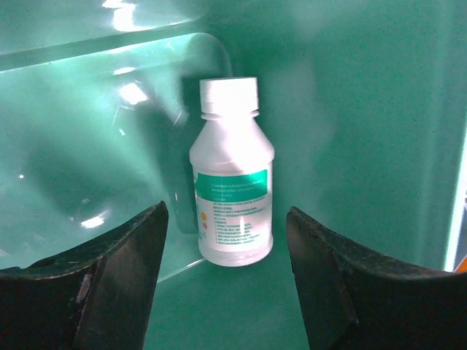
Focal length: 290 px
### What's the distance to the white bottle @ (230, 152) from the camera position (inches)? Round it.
6 in

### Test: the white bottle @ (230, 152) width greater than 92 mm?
no

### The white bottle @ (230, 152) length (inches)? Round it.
4 in

